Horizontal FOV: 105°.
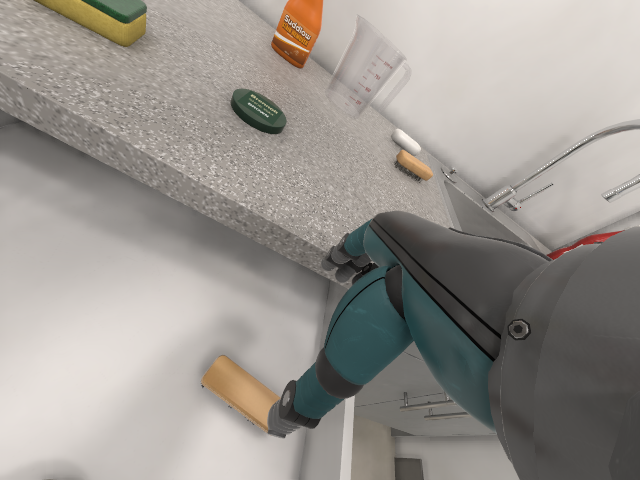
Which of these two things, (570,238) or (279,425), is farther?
(570,238)

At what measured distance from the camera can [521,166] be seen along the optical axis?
773mm

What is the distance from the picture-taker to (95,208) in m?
0.309

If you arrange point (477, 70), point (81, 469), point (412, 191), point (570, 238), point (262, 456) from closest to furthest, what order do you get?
1. point (81, 469)
2. point (262, 456)
3. point (412, 191)
4. point (477, 70)
5. point (570, 238)

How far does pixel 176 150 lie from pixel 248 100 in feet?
0.493

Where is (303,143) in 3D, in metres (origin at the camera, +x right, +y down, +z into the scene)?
(-0.025, -0.148, 0.376)

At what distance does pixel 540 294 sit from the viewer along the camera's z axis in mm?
46

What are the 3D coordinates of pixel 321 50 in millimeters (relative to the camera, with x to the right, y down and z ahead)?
(4, -500, 647)

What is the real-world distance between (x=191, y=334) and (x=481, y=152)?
0.894 meters

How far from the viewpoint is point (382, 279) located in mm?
88

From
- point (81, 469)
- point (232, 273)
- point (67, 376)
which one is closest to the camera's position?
point (81, 469)

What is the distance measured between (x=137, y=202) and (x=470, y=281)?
41.0 cm

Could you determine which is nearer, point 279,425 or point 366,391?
point 279,425

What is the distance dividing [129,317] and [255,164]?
218 mm

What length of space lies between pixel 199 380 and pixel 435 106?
82.3cm

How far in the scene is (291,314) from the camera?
37.4 cm

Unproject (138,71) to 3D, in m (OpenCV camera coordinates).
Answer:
(-0.198, -0.184, 0.267)

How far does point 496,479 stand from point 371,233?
3.831 feet

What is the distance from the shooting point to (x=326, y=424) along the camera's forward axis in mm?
273

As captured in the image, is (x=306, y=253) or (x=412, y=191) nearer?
(x=306, y=253)

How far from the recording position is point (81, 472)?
0.196m

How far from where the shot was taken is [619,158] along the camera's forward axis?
714mm

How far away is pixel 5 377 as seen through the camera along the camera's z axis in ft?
0.661
